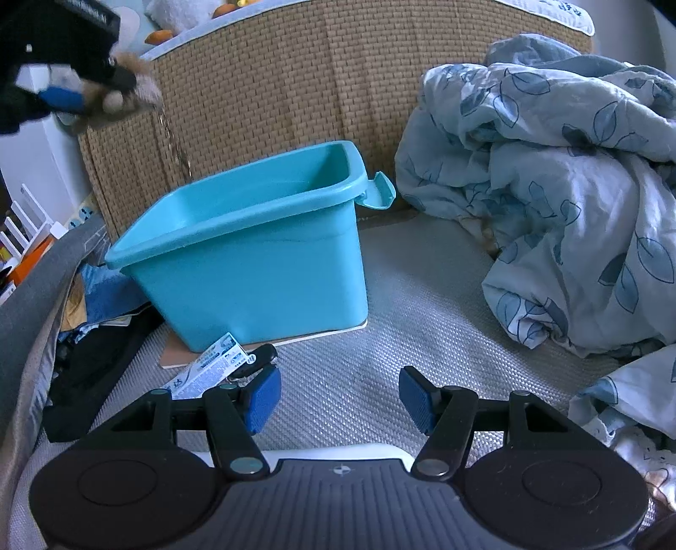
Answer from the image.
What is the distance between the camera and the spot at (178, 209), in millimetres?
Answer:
364 millimetres
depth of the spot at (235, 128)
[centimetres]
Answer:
45.9 centimetres
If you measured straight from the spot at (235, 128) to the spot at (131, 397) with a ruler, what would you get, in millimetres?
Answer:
441 millimetres
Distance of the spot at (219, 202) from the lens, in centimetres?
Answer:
37.1 centimetres
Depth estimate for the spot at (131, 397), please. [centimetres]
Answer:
30.3 centimetres
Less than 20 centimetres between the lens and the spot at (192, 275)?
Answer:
Nope
